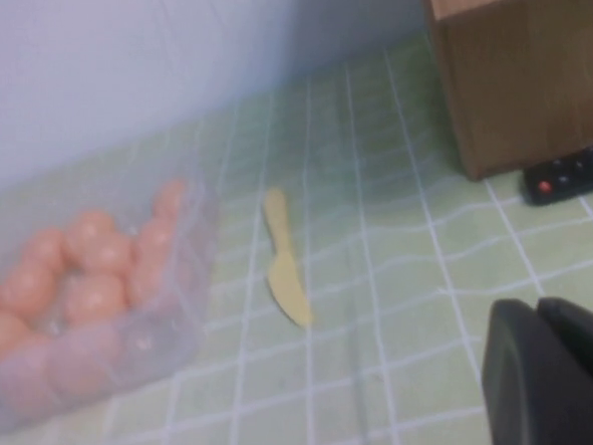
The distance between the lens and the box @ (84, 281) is 46.8 centimeters.
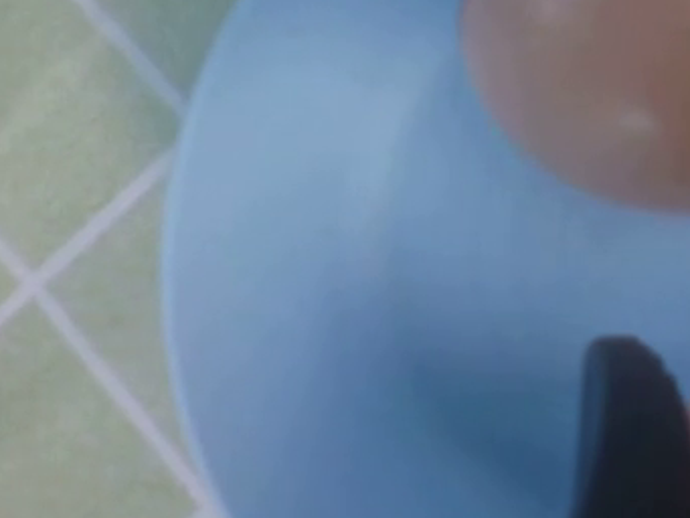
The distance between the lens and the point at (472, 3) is 15.8 centimeters.
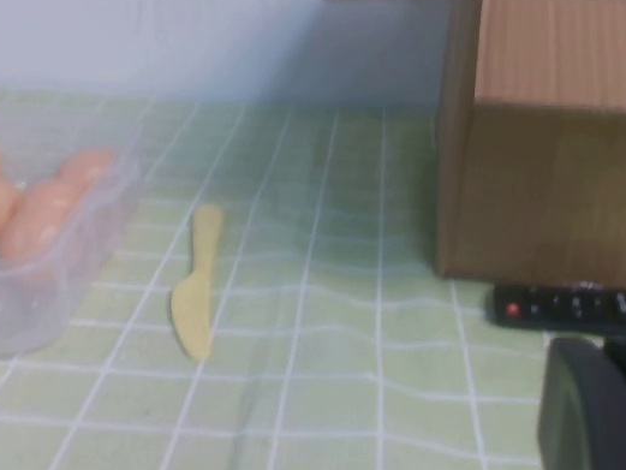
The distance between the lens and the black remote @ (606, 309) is 41.2 centimeters.
